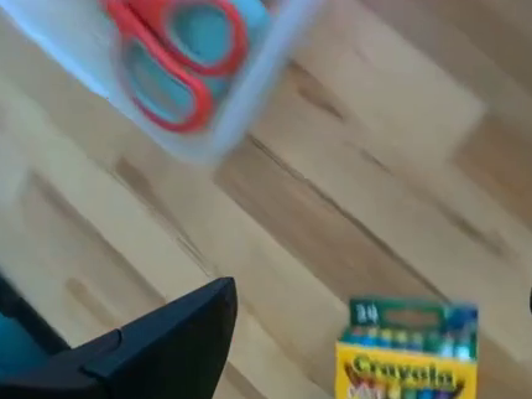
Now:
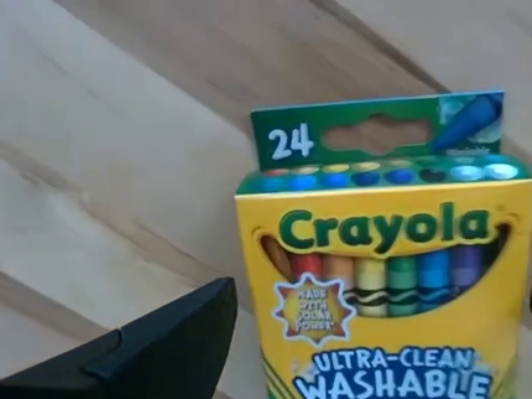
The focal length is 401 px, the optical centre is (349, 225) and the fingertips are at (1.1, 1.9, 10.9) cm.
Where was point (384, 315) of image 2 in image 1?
out of view
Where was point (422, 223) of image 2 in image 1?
[420, 372]
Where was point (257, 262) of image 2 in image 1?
[342, 375]
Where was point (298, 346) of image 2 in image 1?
out of view
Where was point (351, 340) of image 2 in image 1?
out of view
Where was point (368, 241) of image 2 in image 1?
[393, 375]
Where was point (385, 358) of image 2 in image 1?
out of view
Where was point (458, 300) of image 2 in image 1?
out of view
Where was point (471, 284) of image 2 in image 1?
out of view
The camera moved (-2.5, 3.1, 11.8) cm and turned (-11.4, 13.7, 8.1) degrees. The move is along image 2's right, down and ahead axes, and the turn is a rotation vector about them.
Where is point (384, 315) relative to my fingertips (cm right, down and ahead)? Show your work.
In image 1: out of view, so can't triangulate
Estimated depth ≈ 10.2 cm
Right of the camera = (x - centre x) * depth / focal length = (384 - 349) * 10.2 / 401 = 0.9 cm
Down from the camera = (y - centre y) * depth / focal length = (315 - 225) * 10.2 / 401 = 2.3 cm
From the fingertips = (right, down, depth) - fingertips = (0.9, 2.3, 10.2) - (1.1, 1.9, 10.9) = (-0.2, 0.4, -0.7) cm
Between the fingers? yes
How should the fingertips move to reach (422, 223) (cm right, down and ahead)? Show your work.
In image 1: (420, 372)
Lens distortion: small
With the camera's turn undone = (420, 372) rotated by (11.4, -13.7, -8.1) degrees = (336, 281)
Disparity in x = 336 - 422 = -86 px
Pixels from centre = 336 - 349 = -13 px
Depth = (focal length * move right - pixels from centre * move ahead) / disparity = (401 * (-2.5) - (-13) * 11.8) / (-86) = (-1002.5 - (-153.4)) / (-86) = -849.1 / (-86) = 9.9 cm
Right of the camera = (x - centre x) * depth / focal length = (422 - 349) * 9.9 / 401 = 1.8 cm
Down from the camera = (y - centre y) * depth / focal length = (223 - 225) * 9.9 / 401 = 0.0 cm
From the fingertips = (right, down, depth) - fingertips = (1.8, 0.0, 9.9) - (1.1, 1.9, 10.9) = (0.7, -1.9, -1.0) cm
Between the fingers? no
